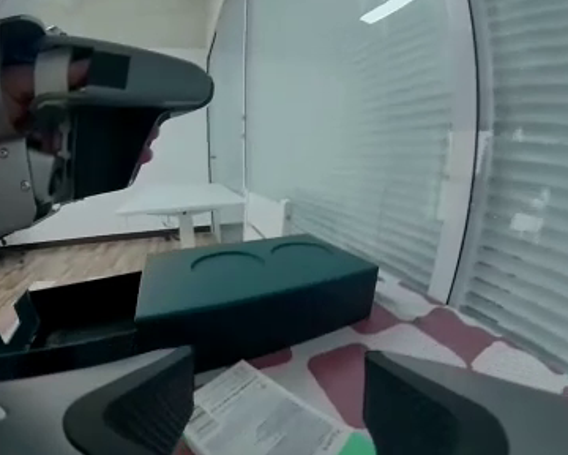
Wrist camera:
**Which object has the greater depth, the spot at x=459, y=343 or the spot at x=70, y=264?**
spot at x=70, y=264

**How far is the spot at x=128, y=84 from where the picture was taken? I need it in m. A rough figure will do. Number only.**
0.1

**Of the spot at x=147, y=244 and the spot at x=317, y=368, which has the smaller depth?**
spot at x=317, y=368

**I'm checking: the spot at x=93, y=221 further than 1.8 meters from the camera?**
yes

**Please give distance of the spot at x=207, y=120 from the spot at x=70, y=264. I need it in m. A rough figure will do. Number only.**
2.3

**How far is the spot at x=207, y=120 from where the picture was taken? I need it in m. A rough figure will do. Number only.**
2.8

